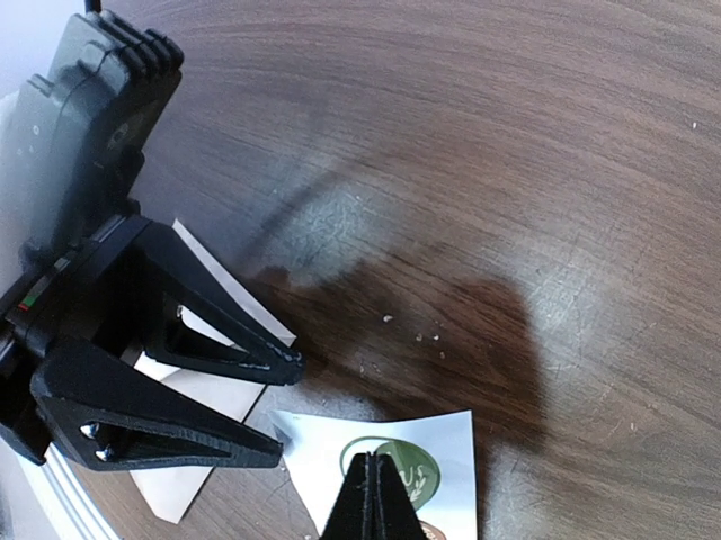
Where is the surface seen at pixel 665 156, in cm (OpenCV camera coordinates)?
(12.5, -4.6, 12.1)

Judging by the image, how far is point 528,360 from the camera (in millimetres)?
134

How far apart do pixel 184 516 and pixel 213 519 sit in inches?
1.16

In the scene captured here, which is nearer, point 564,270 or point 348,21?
point 564,270

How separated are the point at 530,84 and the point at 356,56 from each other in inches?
3.64

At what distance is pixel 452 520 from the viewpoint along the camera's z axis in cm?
11.9

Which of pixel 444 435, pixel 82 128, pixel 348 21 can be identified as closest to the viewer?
pixel 82 128

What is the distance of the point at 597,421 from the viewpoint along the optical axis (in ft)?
0.39

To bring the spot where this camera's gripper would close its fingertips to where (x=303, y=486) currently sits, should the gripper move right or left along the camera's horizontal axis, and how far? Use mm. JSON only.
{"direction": "left", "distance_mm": 24}

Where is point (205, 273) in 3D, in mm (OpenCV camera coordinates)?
(-59, 2, 133)

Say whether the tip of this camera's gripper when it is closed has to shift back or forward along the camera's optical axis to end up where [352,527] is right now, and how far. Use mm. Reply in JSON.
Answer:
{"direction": "back", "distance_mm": 32}

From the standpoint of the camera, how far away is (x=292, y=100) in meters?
0.20

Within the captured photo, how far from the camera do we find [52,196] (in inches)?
2.45

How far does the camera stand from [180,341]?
152 mm

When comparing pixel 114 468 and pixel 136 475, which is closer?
pixel 114 468

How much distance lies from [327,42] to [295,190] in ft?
0.31

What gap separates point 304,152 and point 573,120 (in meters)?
0.13

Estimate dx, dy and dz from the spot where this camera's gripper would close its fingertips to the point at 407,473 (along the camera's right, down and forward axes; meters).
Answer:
(0.011, 0.007, 0.011)

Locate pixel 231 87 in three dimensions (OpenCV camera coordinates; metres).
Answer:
(-0.087, -0.117, 0.218)

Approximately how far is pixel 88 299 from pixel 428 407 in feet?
0.43

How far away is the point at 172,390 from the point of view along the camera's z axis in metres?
0.10

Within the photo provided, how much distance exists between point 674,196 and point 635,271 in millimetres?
37

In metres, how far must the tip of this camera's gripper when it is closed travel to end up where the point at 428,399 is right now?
0.06

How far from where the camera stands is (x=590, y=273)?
5.09 inches

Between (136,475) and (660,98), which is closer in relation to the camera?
(660,98)

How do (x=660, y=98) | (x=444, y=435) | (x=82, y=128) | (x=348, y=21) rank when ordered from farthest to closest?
(x=348, y=21)
(x=660, y=98)
(x=444, y=435)
(x=82, y=128)

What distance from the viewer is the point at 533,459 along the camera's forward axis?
0.415ft
